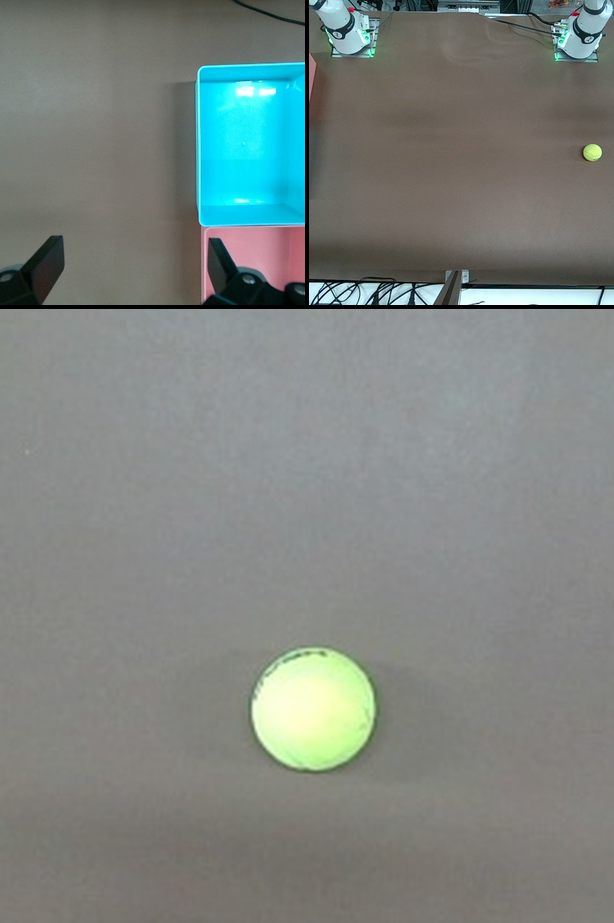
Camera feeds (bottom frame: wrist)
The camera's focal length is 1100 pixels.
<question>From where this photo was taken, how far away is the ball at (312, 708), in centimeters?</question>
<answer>The depth is 58.7 centimeters.</answer>
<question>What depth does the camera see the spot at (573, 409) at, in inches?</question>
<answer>Depth: 23.9 inches.</answer>
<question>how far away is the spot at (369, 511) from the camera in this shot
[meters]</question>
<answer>Depth: 0.614 meters.</answer>
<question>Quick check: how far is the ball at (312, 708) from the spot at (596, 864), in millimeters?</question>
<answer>approx 191 millimeters</answer>
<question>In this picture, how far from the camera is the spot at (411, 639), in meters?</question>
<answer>Approximately 0.618 meters.</answer>
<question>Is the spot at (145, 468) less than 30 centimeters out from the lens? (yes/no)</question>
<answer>No.</answer>
